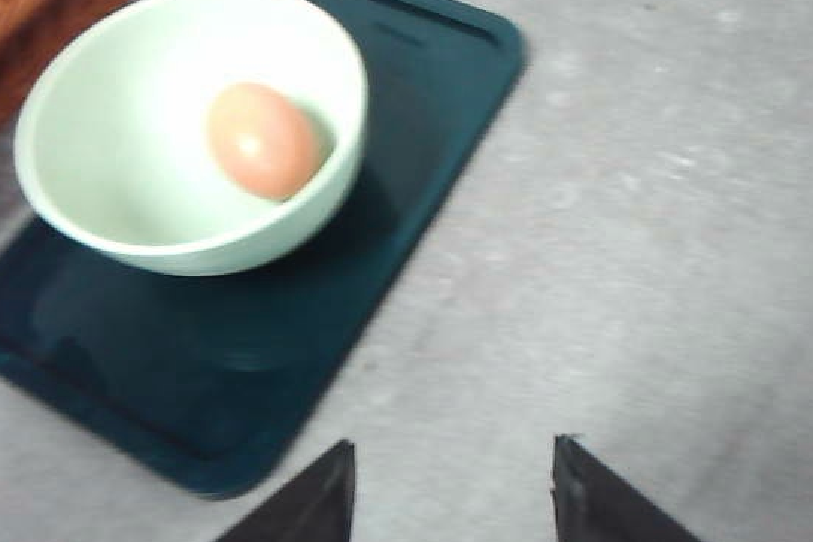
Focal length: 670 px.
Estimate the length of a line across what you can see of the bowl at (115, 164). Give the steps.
True size ≈ 12.9 cm
Opposite edges: (17, 129), (364, 129)
Size in pixels = 364 − 17 = 347 px
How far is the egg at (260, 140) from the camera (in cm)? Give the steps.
True size ≈ 4.0 cm
Opposite edges: (230, 176), (292, 103)
Size in pixels = √((292 − 230)² + (176 − 103)²) = 96 px
Distance from the camera = focal length × true size / size in pixels = 670 × 4.0 / 96 = 27.9 cm
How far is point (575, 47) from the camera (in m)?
0.348
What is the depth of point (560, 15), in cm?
35.8
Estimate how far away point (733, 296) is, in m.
0.282
